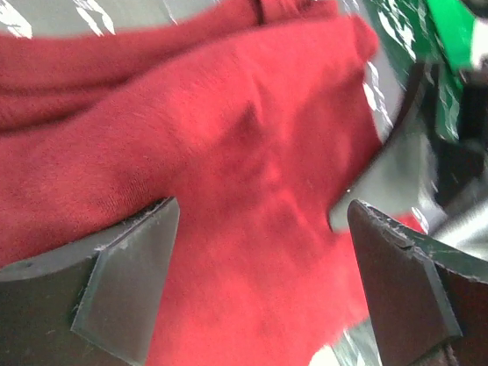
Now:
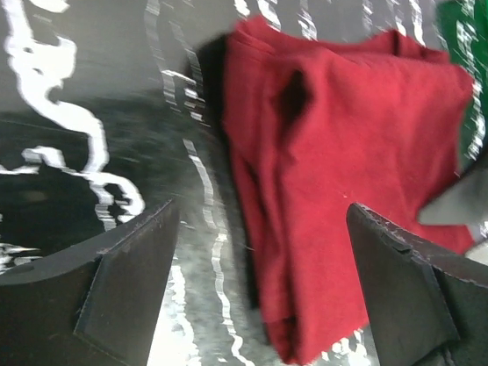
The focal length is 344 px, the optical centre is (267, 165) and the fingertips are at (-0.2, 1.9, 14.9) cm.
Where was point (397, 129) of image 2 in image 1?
[268, 131]
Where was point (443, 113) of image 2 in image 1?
[339, 88]
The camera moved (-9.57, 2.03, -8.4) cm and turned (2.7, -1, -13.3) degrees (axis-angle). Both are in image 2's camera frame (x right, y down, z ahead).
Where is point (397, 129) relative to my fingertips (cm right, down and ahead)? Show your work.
Same point in image 1: (268, 131)
Lens distortion: small
With the camera's turn undone = (268, 131) rotated by (-2.7, 1, 13.3) degrees = (280, 149)
Shift in x = 280 - 397 = -117 px
Pixels from centre = 280 - 267 = 13 px
Depth = (focal length · move right - pixels from centre · move ahead) / shift = (344 · (-9.57) - 13 · (-8.4)) / (-117) = (-3292.08 - (-109.2)) / (-117) = -3182.88 / (-117) = 27.2 cm
Right of the camera = (x - centre x) · depth / focal length = (397 - 267) · 27.2 / 344 = 10.3 cm
Down from the camera = (y - centre y) · depth / focal length = (129 - 165) · 27.2 / 344 = -2.8 cm
From the fingertips = (right, down, depth) - fingertips = (10.3, -2.8, 27.2) - (-0.2, 1.9, 14.9) = (10.5, -4.7, 12.3) cm
Between the fingers? no
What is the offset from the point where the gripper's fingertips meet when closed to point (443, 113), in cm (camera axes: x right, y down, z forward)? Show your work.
Same point in image 1: (339, 88)
Lens distortion: small
With the camera's turn undone = (339, 88) rotated by (-2.7, 1, 13.3) degrees = (359, 124)
Shift in x = 359 - 443 = -84 px
Pixels from centre = 359 - 267 = 92 px
Depth = (focal length · move right - pixels from centre · move ahead) / shift = (344 · (-9.57) - 92 · (-8.4)) / (-84) = (-3292.08 - (-772.8)) / (-84) = -2519.28 / (-84) = 30.0 cm
Right of the camera ≈ 15.6 cm
Down from the camera ≈ -4.6 cm
From the fingertips = (right, down, depth) - fingertips = (15.6, -4.6, 30.0) - (-0.2, 1.9, 14.9) = (15.8, -6.5, 15.1) cm
Between the fingers? no
